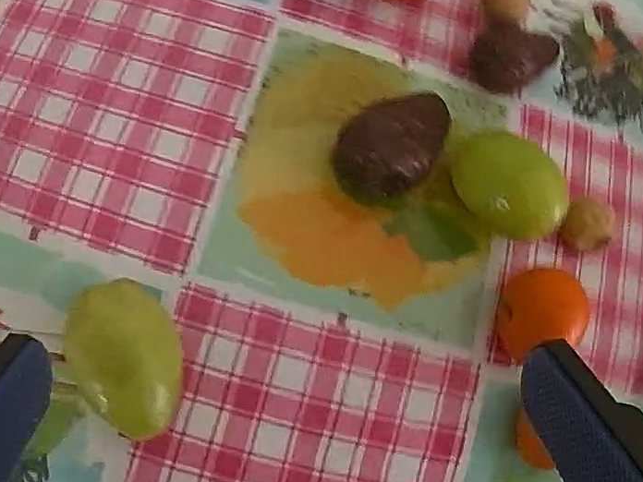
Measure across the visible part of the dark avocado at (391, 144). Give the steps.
Actual size ≈ 3.5 cm
Edge pixels: (365, 106), (420, 184)
Size in pixels = √((420 - 365)² + (184 - 106)²) = 95 px
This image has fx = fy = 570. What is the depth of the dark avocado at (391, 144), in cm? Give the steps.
Distance = focal length · actual size / size in pixels = 570 · 3.5 / 95 = 21.0 cm
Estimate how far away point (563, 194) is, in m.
0.203
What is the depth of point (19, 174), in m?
0.210
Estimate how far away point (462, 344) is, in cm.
20.8
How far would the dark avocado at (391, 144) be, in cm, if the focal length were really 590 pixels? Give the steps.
Distance = focal length · actual size / size in pixels = 590 · 3.5 / 95 = 21.7 cm
